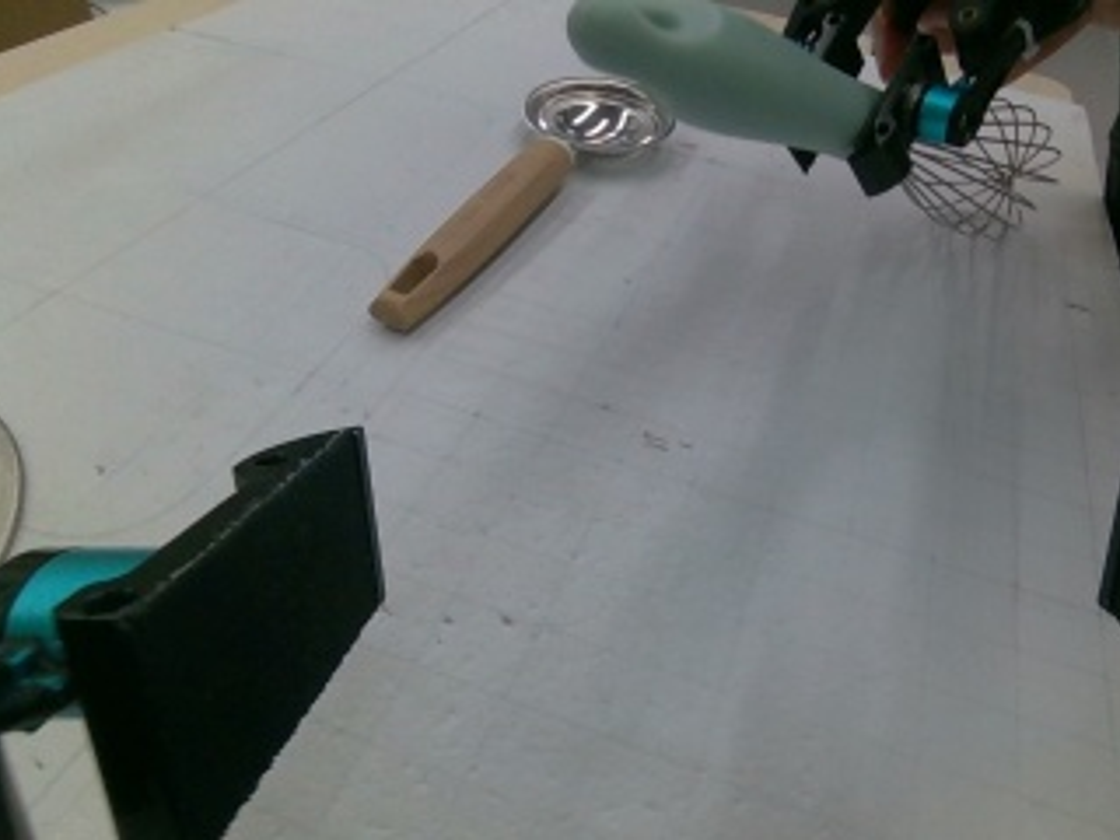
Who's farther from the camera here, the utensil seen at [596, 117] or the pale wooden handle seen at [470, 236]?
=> utensil
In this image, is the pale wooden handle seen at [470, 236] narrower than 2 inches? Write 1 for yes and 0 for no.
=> 1
